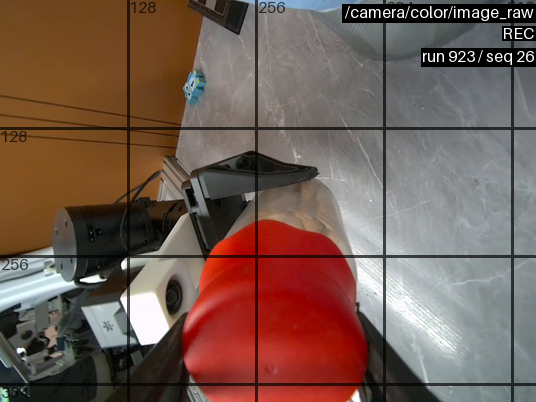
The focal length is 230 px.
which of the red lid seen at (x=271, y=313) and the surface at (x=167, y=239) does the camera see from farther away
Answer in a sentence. Checking the red lid seen at (x=271, y=313) against the surface at (x=167, y=239), the farther from the camera turns out to be the surface at (x=167, y=239).
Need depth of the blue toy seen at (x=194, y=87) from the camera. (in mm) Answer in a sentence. From the lens, the blue toy seen at (x=194, y=87) is about 554 mm away.
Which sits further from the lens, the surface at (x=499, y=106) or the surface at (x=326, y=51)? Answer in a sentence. Of the pair the surface at (x=326, y=51) and the surface at (x=499, y=106), the one farther out is the surface at (x=326, y=51).
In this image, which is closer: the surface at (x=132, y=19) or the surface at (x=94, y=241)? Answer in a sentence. In the depth comparison of the surface at (x=132, y=19) and the surface at (x=94, y=241), the closer one is the surface at (x=94, y=241).
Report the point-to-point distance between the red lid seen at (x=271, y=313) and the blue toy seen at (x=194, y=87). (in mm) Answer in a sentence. The actual distance between the red lid seen at (x=271, y=313) and the blue toy seen at (x=194, y=87) is close to 594 mm.
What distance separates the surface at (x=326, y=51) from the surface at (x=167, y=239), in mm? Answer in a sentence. Measured in 3D, the distance from the surface at (x=326, y=51) to the surface at (x=167, y=239) is 343 mm.
